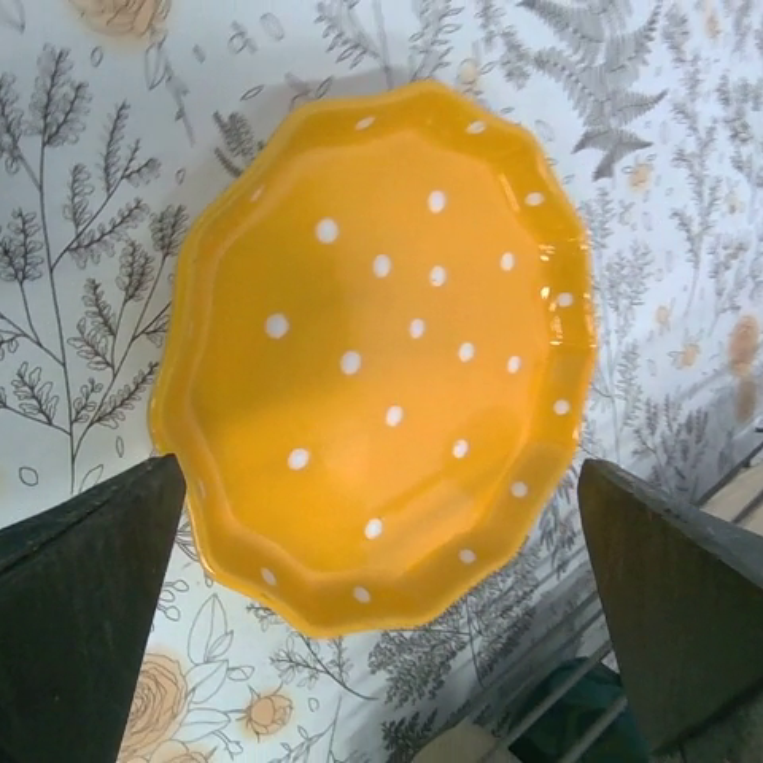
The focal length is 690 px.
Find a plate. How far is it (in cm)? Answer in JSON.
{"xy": [375, 334], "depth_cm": 24.7}
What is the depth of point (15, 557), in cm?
8.9
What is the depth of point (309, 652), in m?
0.267
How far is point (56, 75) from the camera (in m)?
0.181
